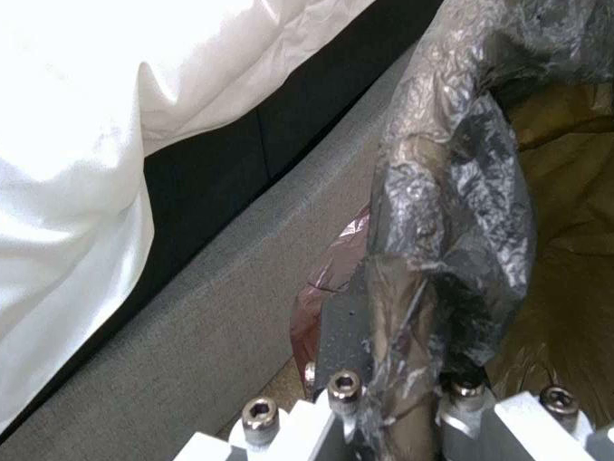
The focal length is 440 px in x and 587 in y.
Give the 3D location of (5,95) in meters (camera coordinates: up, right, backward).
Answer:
(0.048, -0.144, -0.226)

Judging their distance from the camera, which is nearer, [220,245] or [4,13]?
[4,13]

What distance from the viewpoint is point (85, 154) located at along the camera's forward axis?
244 mm

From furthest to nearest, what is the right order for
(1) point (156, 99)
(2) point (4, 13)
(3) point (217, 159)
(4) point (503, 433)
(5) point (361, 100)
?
1. (5) point (361, 100)
2. (3) point (217, 159)
3. (1) point (156, 99)
4. (2) point (4, 13)
5. (4) point (503, 433)

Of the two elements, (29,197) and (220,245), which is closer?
(29,197)

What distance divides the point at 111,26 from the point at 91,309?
12.3 cm

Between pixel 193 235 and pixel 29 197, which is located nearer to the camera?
pixel 29 197

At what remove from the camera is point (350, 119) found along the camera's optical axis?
0.588 m

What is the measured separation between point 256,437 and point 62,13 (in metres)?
0.218

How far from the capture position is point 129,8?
26.3cm

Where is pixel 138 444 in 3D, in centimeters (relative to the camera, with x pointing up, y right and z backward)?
(-15.9, -16.6, -44.7)

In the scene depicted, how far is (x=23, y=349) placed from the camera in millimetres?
257

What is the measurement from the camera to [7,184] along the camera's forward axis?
0.751 ft

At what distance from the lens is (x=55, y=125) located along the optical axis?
0.237 metres

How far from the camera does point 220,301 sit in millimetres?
471

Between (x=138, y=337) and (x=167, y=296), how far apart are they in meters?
0.038

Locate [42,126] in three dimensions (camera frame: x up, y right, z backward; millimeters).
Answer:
(39, -132, -234)

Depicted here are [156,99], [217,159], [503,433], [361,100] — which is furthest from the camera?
[361,100]

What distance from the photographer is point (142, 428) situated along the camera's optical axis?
445 mm

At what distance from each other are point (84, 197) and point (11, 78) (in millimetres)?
53

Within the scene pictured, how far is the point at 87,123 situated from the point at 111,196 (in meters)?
0.032

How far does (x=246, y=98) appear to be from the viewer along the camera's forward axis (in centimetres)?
37.1

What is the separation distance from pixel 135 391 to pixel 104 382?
0.107ft
